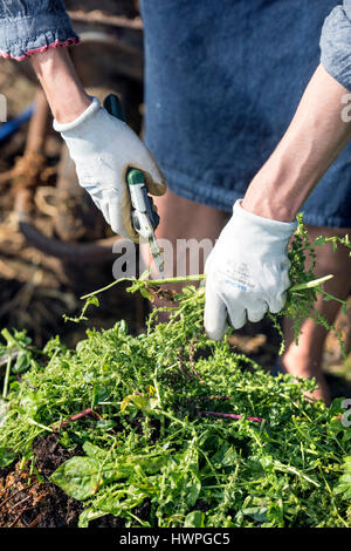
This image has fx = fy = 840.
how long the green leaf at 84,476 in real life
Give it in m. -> I'd guess 0.070m.
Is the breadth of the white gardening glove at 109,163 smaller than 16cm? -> yes
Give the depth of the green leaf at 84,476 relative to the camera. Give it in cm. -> Somewhere near 75.3cm.
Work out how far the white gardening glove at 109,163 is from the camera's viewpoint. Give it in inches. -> I'd estimate 36.2in.
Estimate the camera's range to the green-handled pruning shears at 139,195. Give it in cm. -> The camera is 89.6cm from the green-handled pruning shears at 139,195.
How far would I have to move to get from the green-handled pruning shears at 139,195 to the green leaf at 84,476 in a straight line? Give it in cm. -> About 30.5cm apart.
